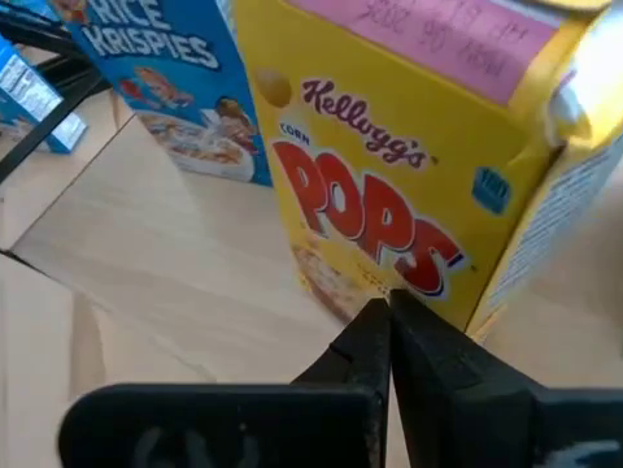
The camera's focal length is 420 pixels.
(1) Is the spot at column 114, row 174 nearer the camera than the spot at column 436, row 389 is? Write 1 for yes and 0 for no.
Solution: 0
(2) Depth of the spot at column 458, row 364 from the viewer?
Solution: Depth: 64 mm.
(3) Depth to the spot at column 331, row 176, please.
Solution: 87 mm, roughly.
